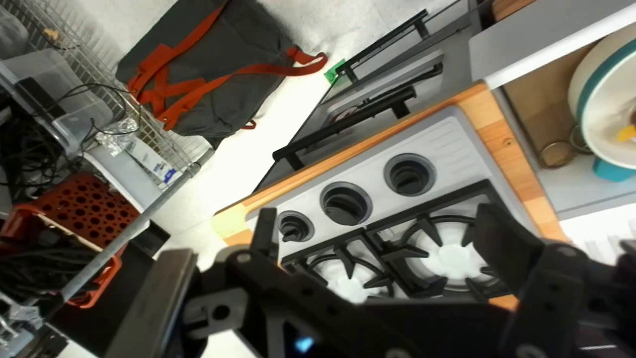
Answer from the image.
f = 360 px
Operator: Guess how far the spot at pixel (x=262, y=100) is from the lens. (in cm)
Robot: The spot at pixel (x=262, y=100) sits about 97.5 centimetres away.
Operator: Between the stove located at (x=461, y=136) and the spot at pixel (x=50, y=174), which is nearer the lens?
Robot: Closer: the stove located at (x=461, y=136)
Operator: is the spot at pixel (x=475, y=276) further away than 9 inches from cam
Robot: Yes
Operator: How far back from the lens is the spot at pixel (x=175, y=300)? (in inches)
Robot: Roughly 3.7 inches.
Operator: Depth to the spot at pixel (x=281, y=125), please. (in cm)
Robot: 116.7 centimetres from the camera.
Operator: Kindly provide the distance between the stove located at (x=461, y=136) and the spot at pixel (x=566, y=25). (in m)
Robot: Approximately 0.113 metres.
